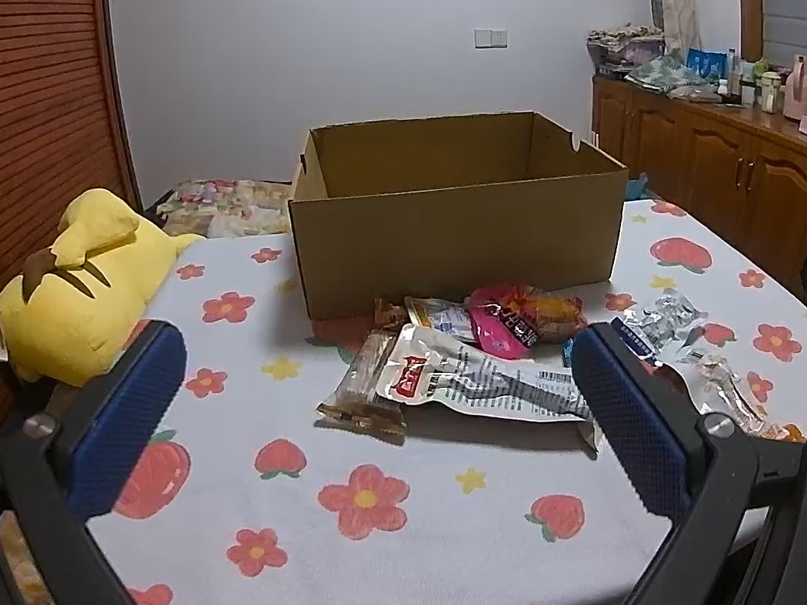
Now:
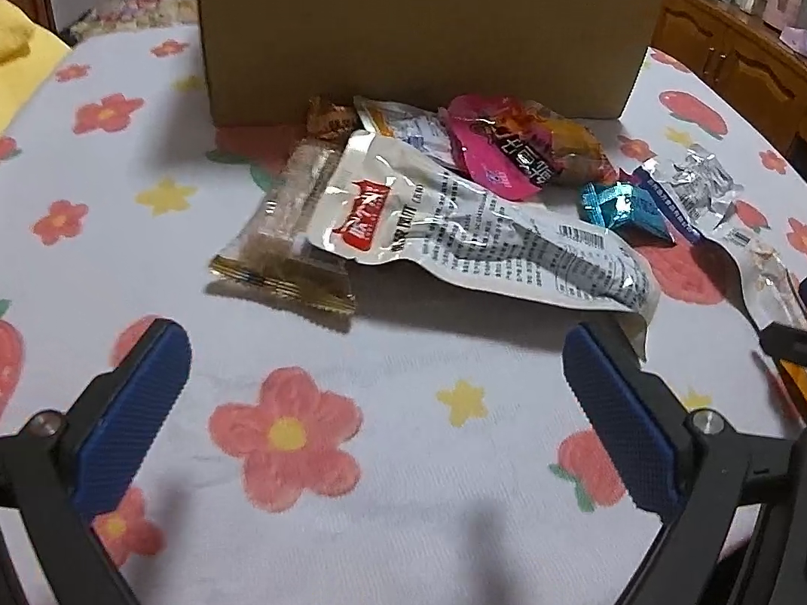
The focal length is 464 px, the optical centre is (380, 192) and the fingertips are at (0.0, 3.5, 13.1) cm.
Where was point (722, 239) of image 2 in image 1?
[677, 360]
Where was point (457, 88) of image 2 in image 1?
[478, 280]
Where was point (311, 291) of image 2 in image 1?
[380, 422]
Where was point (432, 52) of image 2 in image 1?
[456, 261]
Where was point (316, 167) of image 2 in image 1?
[380, 349]
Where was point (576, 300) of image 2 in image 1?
[546, 417]
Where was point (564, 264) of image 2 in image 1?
[538, 396]
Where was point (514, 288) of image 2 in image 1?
[503, 413]
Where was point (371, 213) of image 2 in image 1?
[414, 375]
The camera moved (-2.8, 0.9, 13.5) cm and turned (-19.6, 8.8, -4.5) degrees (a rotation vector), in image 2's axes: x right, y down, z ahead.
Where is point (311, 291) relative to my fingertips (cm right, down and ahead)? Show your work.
Same point in image 1: (380, 422)
Lens distortion: too large to triangulate
Depth by eye: about 18.7 cm
Right of the camera: about -2.9 cm
Down from the camera: about 4.1 cm
From the fingertips = (right, down, depth) - fingertips = (-2.9, 4.1, 18.7) - (0.0, 3.5, 13.1) = (-2.9, 0.6, 5.6) cm
Between the fingers? no
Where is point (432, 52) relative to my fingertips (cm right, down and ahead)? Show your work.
Same point in image 1: (456, 261)
Lens distortion: too large to triangulate
Depth by eye: about 27.0 cm
Right of the camera: about 3.1 cm
Down from the camera: about -8.4 cm
From the fingertips = (right, down, depth) - fingertips = (3.1, -8.4, 27.0) - (0.0, 3.5, 13.1) = (3.1, -11.9, 13.9) cm
Between the fingers? no
